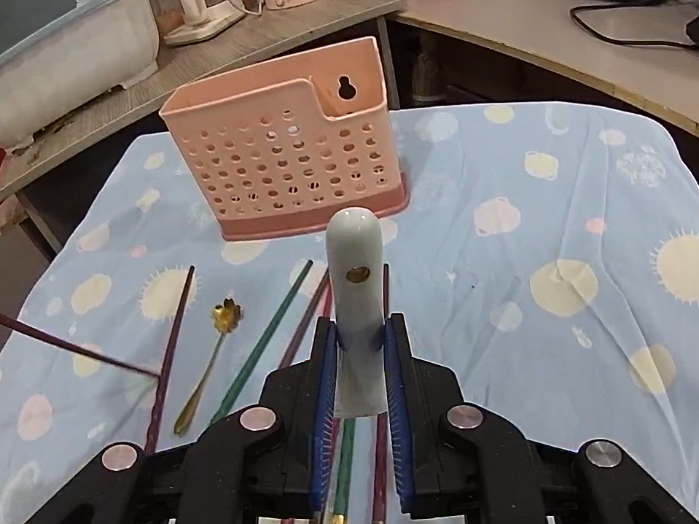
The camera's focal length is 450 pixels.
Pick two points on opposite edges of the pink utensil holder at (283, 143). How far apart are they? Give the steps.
Physical size ≈ 15.8 cm
Opposite edges: (264, 61), (302, 232)
Size in pixels = √((302 − 264)² + (232 − 61)²) = 175 px
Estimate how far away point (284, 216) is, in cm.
40.7
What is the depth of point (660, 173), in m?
0.352
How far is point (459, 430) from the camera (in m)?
0.070
